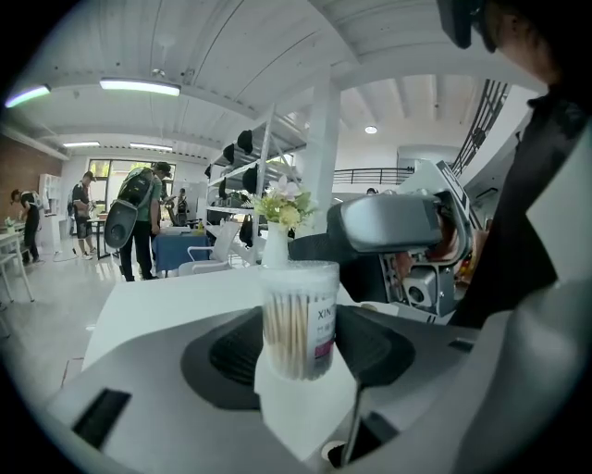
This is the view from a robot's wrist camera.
What's the spatial distance between the cotton swab container at column 300, row 320 and pixel column 180, row 304 (centimetres)? -> 43
Depth estimate for pixel column 311, row 130, please. In centimetres, please. -> 120
Say the depth of pixel column 180, row 304. In centimetres, please. -> 31
Depth of the cotton swab container at column 300, row 320 from the viewer (centimetres)? -> 7
Please report the distance between the lens and pixel column 222, row 216. In centimetres, please. -> 265
From pixel column 311, row 130, how far is pixel column 375, row 158 (centimetres)? -> 589
I'm trying to figure out if pixel column 301, row 196 or pixel column 375, row 158 is closer to the camera. Which? -> pixel column 301, row 196
Tell which is farther away: pixel column 174, row 162 or pixel column 277, row 136. -> pixel column 174, row 162
